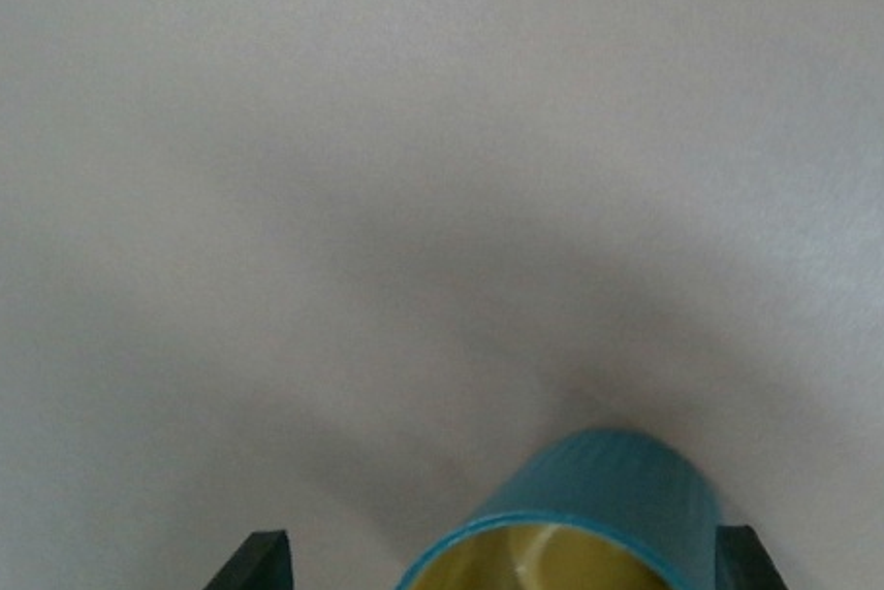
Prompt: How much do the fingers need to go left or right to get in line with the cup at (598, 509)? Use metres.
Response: Roughly 0.021m right.

